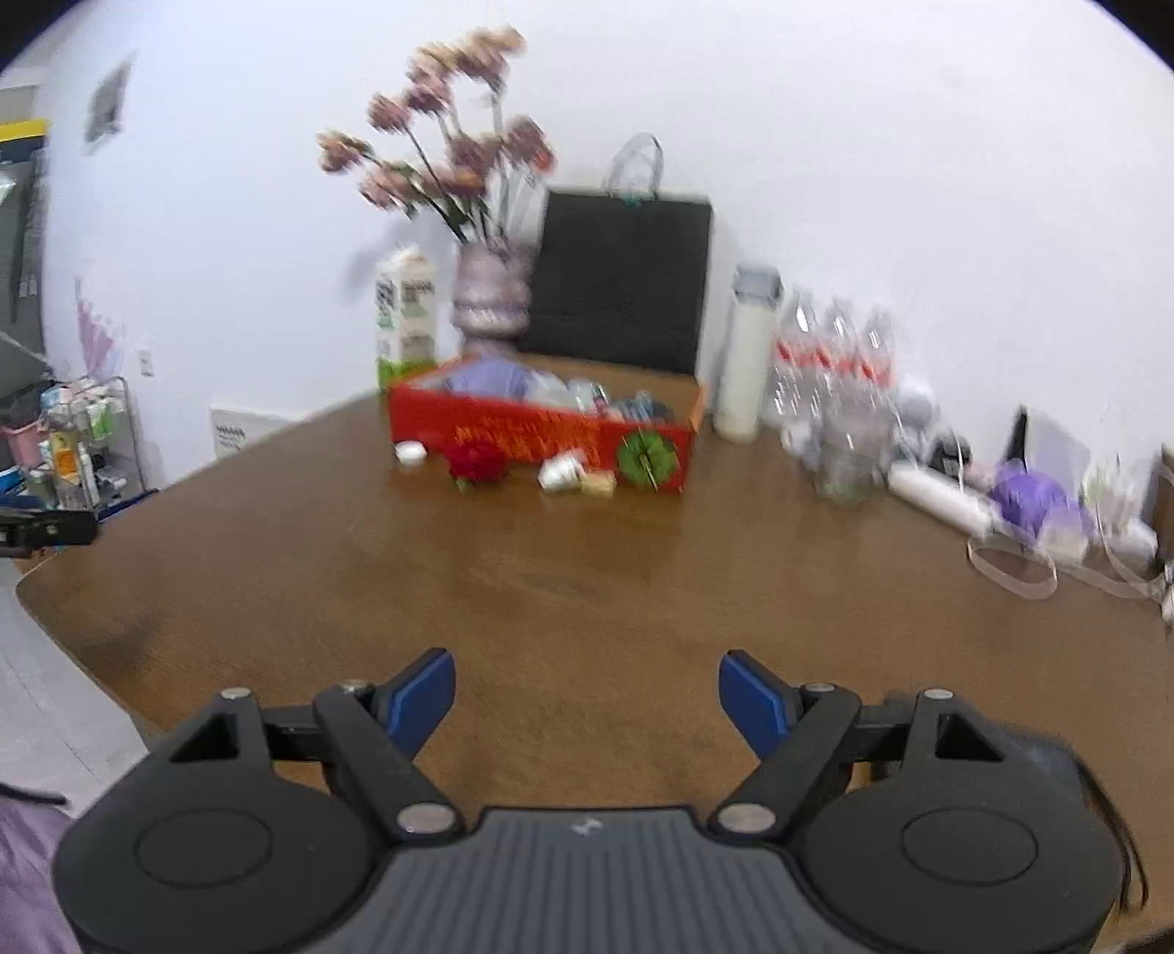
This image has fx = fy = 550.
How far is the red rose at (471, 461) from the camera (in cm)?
52.2
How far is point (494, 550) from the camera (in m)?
0.407
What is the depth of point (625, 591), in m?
0.376
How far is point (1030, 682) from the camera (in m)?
0.299
